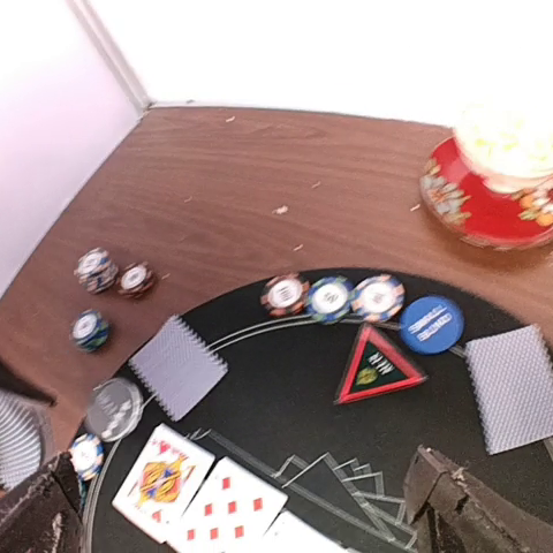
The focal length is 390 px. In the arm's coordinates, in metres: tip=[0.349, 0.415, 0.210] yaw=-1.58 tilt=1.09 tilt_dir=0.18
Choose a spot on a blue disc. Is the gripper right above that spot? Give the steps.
Blue disc: at (431, 324)
Going straight down, the gripper lands at: (341, 502)
Error right in the picture ≈ 0.088 m
Error up in the picture ≈ 0.124 m
Picture right, in the arm's axes = (cos(yaw), sin(yaw)) = (cos(-1.58), sin(-1.58)) = (-0.009, -1.000)
Picture up, in the arm's axes = (-sin(yaw), cos(yaw)) = (1.000, -0.009)
Move = error right × picture right + error up × picture up = 0.088 × (-0.009, -1.000) + 0.124 × (1.000, -0.009) = (0.123, -0.089) m
Goal = tip + move = (0.349, 0.415) + (0.123, -0.089) = (0.472, 0.326) m
Distance to move = √(0.123² + (-0.089)²) = 0.152 m
Lined up (within 0.02 m)? 0.152 ≥ 0.02, so no
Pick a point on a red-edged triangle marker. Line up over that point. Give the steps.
Red-edged triangle marker: at (372, 365)
Going straight down, the gripper lands at: (341, 502)
Error right in the picture ≈ 0.035 m
Error up in the picture ≈ 0.099 m
Picture right, in the arm's axes = (cos(yaw), sin(yaw)) = (cos(-1.58), sin(-1.58)) = (-0.009, -1.000)
Picture up, in the arm's axes = (-sin(yaw), cos(yaw)) = (1.000, -0.009)
Move = error right × picture right + error up × picture up = 0.035 × (-0.009, -1.000) + 0.099 × (1.000, -0.009) = (0.099, -0.036) m
Goal = tip + move = (0.349, 0.415) + (0.099, -0.036) = (0.448, 0.379) m
Distance to move = √(0.099² + (-0.036)²) = 0.105 m
Already lined up (within 0.02 m)? 0.105 ≥ 0.02, so no
